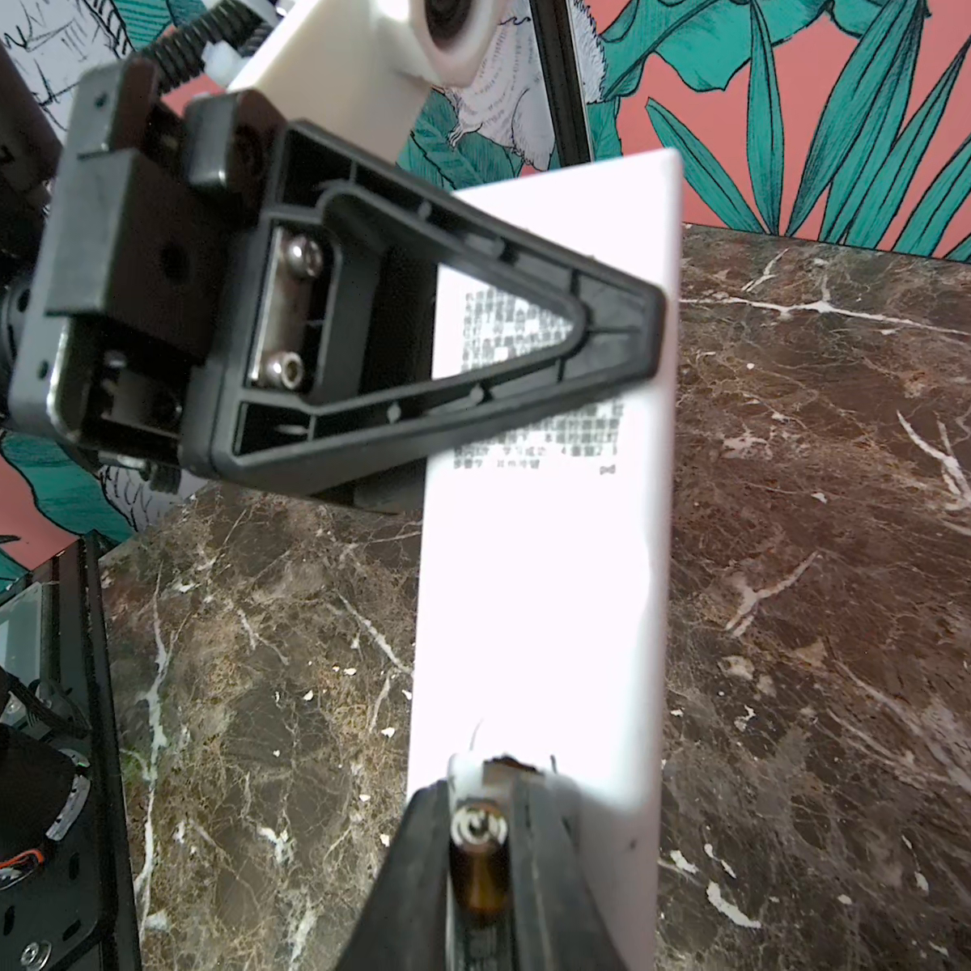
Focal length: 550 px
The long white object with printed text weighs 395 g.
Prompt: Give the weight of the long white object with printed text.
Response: 395 g

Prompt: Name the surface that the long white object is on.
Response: A marbled stone-look surface

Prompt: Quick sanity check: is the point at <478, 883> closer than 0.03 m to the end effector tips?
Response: Yes.

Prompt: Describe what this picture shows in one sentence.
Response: Black gripper fingers are at a long white object with printed text on a brown marbled surface, with a colourful leaf-patterned wall behind.

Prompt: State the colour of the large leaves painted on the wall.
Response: Teal green

